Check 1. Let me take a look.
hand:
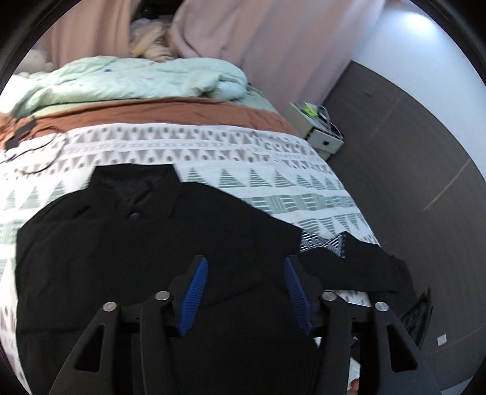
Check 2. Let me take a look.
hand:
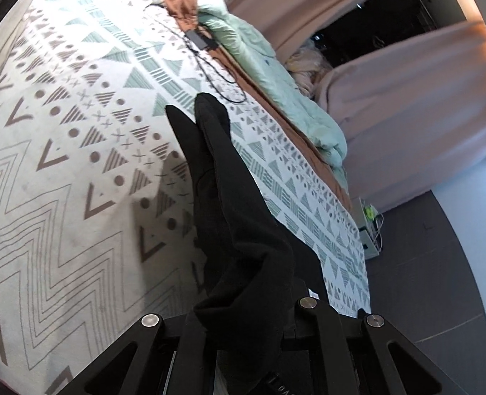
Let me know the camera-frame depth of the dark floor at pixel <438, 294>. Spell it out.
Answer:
One hundred two centimetres
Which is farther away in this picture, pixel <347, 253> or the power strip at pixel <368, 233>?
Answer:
The power strip at pixel <368, 233>
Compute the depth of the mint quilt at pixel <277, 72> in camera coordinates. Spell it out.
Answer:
One hundred fifteen centimetres
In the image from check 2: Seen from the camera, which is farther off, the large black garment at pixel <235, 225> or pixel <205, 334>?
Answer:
The large black garment at pixel <235, 225>
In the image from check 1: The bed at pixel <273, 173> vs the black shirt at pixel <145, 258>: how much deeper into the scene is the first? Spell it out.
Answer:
Twenty-eight centimetres
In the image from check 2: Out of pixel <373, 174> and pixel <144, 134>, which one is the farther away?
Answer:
Pixel <373, 174>
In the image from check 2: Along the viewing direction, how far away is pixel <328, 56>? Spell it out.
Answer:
One hundred forty-nine centimetres
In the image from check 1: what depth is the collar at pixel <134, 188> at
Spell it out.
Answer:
Thirty-one centimetres
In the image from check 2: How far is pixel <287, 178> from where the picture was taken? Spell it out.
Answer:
Sixty-six centimetres
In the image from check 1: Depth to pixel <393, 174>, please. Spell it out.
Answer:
One hundred four centimetres
